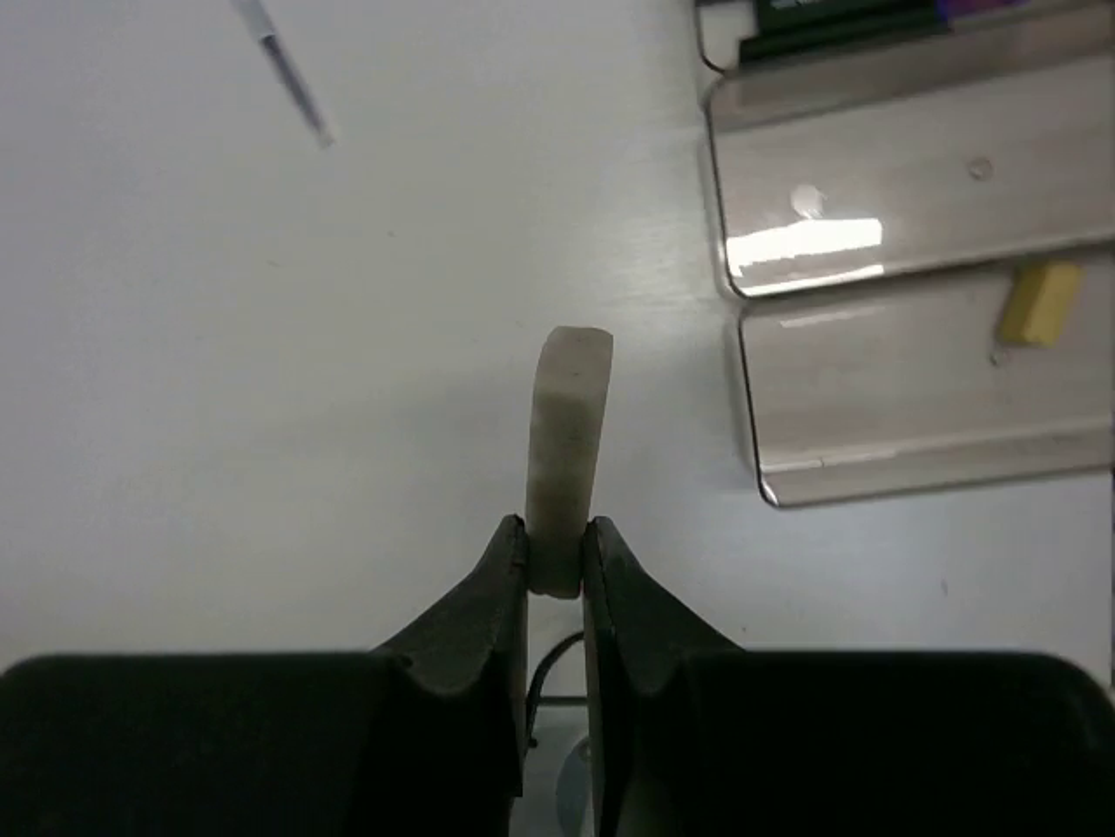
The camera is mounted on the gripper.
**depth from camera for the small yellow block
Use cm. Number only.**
26.7

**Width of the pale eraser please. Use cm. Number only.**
1.2

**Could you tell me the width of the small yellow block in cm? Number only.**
2.4

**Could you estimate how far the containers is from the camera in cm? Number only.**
30.4

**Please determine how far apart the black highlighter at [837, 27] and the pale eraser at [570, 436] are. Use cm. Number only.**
24.6

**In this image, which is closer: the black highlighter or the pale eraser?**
pale eraser

